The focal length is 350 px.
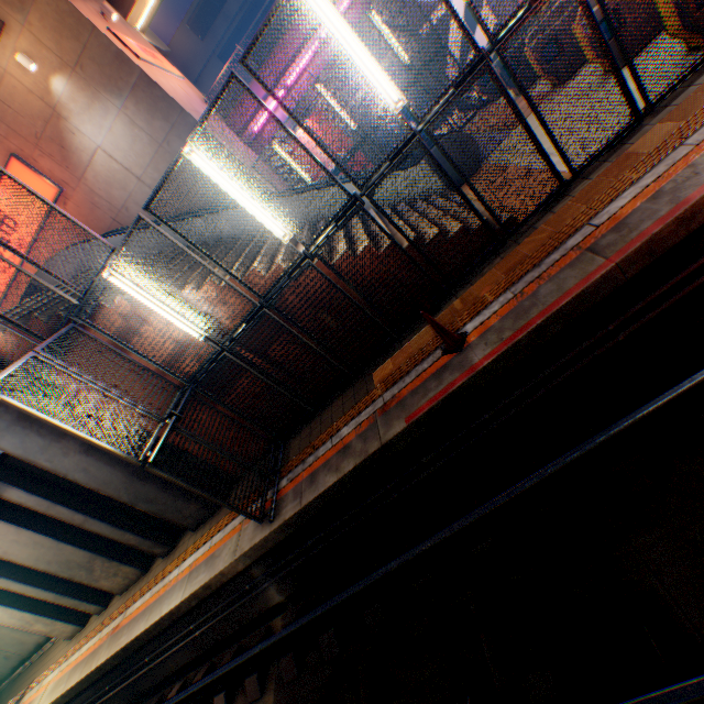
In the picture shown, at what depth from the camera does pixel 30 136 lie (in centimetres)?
1211

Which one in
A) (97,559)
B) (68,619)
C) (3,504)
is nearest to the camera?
(3,504)

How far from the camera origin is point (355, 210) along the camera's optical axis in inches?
231

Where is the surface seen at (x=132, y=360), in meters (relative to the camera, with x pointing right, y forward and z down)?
(-4.42, 7.09, 0.17)

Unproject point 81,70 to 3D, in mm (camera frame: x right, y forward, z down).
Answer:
(-8691, 11328, -9045)

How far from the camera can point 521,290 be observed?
5.34 m

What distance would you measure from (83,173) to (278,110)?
27.2ft

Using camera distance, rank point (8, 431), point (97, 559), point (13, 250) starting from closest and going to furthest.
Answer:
point (13, 250), point (8, 431), point (97, 559)

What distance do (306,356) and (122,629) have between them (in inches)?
345

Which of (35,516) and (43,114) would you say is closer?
(35,516)

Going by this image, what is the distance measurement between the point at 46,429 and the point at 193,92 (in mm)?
15273

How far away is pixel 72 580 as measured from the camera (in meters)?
10.7

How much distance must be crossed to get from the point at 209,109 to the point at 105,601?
547 inches

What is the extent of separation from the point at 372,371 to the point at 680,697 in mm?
5549

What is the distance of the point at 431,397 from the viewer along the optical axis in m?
5.42

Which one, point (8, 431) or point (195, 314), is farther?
point (8, 431)

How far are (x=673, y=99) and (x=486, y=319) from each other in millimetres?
4322

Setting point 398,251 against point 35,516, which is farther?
point 35,516

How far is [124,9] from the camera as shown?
17094mm

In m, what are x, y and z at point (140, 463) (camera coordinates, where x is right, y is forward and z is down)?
(-3.48, 5.79, 1.83)

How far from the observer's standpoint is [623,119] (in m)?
5.96

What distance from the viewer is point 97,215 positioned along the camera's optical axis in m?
13.5

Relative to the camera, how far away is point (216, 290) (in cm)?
640
